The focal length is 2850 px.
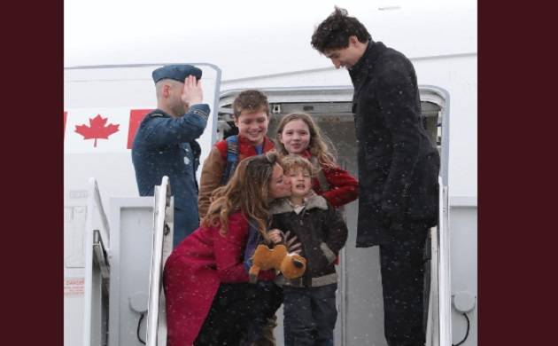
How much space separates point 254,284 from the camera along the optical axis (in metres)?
15.2

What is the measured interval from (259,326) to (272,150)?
1.29m

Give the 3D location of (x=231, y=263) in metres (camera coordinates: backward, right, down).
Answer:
(-14.84, -0.25, 0.47)

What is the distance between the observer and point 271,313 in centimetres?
1530

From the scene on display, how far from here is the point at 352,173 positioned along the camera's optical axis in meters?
20.4

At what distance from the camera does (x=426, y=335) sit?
15859mm

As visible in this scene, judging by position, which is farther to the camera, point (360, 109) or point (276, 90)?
point (276, 90)

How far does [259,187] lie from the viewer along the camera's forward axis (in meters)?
15.0

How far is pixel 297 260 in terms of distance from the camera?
14547 millimetres

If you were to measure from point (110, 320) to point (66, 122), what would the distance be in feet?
12.4

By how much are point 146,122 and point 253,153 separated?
0.84 m

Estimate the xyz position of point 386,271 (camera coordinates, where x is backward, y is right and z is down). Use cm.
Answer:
(-1533, 58, 53)

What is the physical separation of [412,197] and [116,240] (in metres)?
1.97

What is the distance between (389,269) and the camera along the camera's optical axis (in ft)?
50.2

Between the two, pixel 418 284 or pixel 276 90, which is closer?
pixel 418 284

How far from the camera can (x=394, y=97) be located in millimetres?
15305

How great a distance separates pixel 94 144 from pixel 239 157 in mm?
3596

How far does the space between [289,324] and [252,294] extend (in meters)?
0.50

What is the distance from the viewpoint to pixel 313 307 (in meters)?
14.8

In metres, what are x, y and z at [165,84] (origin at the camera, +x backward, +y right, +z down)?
(-17.25, -0.69, -0.53)

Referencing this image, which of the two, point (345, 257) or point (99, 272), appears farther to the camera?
point (345, 257)
